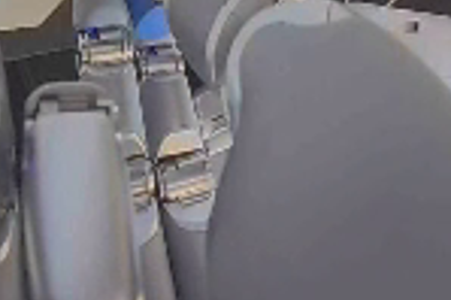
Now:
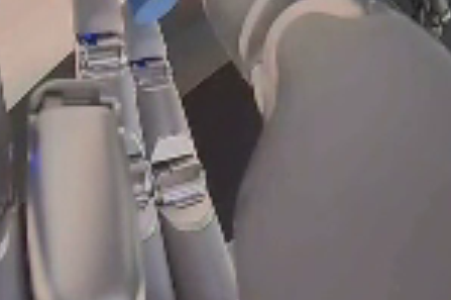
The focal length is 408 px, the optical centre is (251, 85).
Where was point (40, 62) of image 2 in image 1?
out of view
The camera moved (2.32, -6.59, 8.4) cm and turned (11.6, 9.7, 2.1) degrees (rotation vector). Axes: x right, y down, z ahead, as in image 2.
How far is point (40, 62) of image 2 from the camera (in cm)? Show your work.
Same point in image 1: out of view, so can't triangulate
Depth: about 22.2 cm
